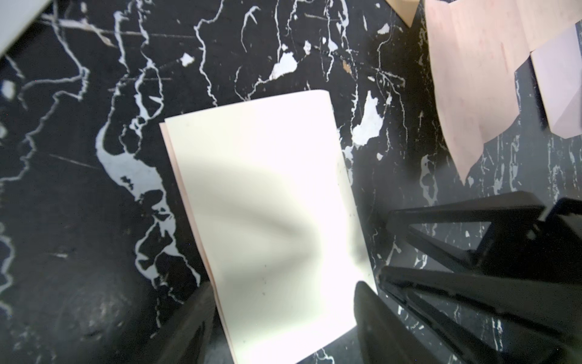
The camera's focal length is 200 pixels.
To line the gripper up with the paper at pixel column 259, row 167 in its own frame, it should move 15 millimeters left and 40 millimeters up.
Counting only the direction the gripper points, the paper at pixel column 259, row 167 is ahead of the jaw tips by 44 millimeters.
